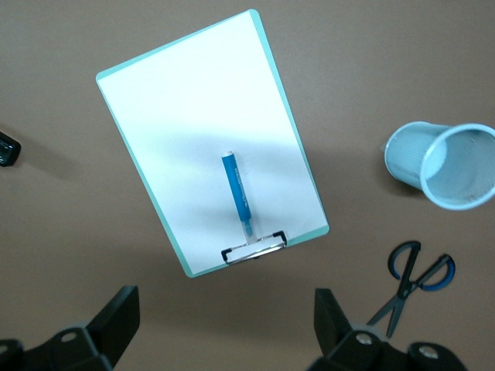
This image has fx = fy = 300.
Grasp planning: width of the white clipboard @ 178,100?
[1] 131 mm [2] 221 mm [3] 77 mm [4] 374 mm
2
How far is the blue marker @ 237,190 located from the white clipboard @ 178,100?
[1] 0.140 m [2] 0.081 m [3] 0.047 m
1
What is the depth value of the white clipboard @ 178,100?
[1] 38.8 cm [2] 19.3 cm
1
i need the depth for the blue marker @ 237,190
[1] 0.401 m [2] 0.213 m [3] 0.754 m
1
